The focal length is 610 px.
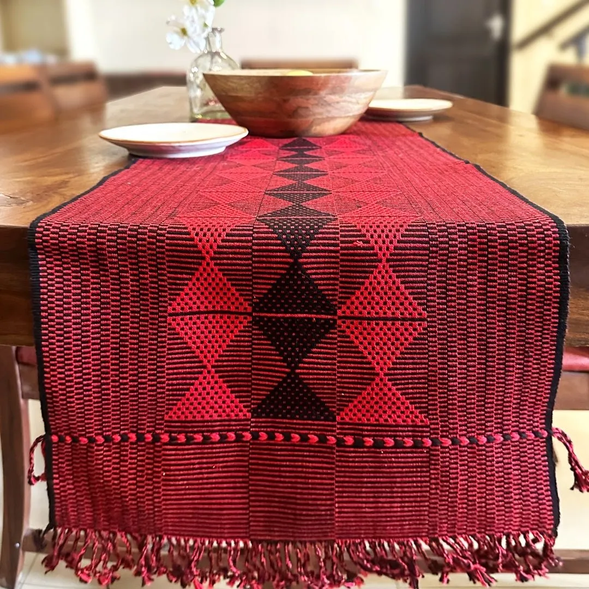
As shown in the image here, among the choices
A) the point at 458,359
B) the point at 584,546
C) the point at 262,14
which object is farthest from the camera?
the point at 262,14

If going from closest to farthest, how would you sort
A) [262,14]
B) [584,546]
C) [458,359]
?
1. [458,359]
2. [584,546]
3. [262,14]

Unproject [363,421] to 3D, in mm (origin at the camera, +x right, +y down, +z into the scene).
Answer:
(63, 116, 556)

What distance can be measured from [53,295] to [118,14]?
3941 millimetres

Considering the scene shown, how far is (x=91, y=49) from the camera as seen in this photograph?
3.98m

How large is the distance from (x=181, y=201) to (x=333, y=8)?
12.3 feet

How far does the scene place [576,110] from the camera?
4.69 feet

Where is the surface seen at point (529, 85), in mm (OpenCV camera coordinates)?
(1603, -1424, 4164)

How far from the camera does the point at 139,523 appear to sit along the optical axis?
22.9 inches

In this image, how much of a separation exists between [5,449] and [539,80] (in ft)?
13.7

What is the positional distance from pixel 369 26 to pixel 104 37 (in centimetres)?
172

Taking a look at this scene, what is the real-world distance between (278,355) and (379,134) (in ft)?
2.06

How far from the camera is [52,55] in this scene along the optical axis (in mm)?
3736

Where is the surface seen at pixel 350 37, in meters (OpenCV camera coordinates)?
(0.37, -1.68, 3.97)

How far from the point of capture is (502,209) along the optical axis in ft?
1.87

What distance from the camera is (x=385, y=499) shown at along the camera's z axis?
0.56 metres

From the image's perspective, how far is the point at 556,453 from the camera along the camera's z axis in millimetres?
1386

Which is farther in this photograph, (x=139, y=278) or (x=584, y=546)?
(x=584, y=546)

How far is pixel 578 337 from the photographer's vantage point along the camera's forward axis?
58cm

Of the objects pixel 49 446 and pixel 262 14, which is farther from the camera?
pixel 262 14

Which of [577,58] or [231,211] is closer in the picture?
[231,211]

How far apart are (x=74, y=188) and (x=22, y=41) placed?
11.9 feet

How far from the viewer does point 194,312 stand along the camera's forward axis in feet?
1.79
